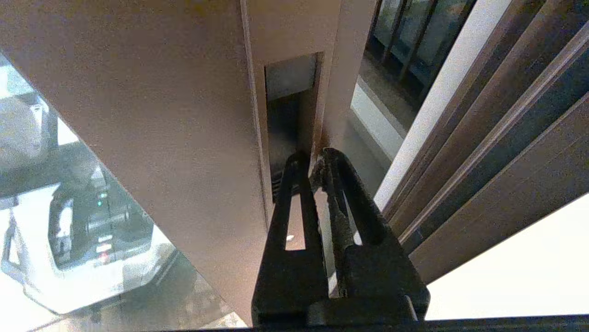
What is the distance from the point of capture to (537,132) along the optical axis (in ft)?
0.711

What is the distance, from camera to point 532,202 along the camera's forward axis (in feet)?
0.814

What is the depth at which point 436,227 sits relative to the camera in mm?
362

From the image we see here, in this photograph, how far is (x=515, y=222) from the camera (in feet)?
0.893

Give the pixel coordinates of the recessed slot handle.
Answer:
(292, 120)

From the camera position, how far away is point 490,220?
0.294m

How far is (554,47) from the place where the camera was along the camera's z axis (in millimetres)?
183

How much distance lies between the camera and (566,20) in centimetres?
17.1

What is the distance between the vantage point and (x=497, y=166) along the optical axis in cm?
25.7
